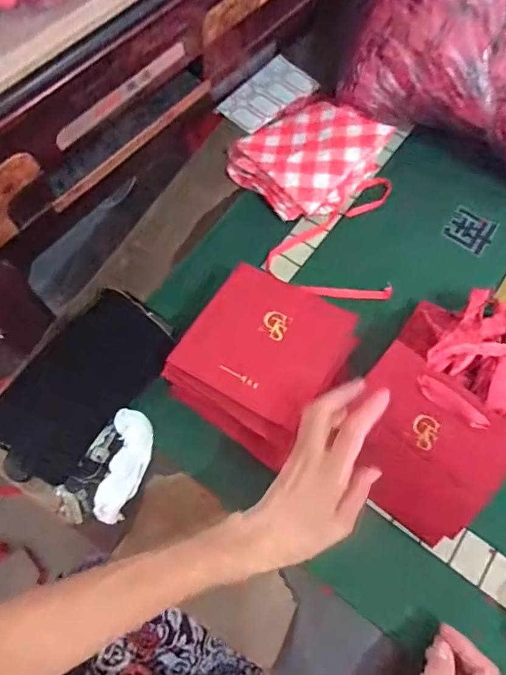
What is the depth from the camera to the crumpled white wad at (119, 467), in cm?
46.3
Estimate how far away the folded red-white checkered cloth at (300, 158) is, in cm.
58.5
